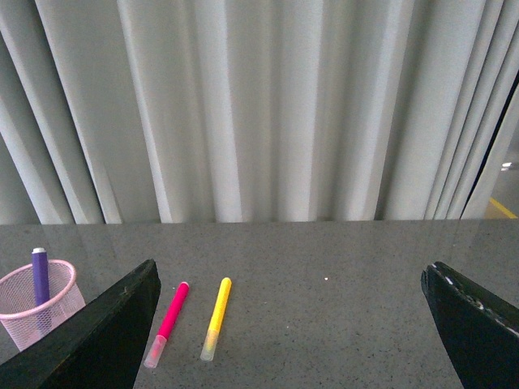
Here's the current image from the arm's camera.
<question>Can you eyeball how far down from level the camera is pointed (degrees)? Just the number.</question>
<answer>27</answer>
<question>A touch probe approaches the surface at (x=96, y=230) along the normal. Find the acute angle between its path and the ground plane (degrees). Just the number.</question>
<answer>90</answer>
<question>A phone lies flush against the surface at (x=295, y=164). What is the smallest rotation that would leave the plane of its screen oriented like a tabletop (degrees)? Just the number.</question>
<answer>86</answer>
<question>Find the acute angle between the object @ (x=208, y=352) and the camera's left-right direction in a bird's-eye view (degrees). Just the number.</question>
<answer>83</answer>
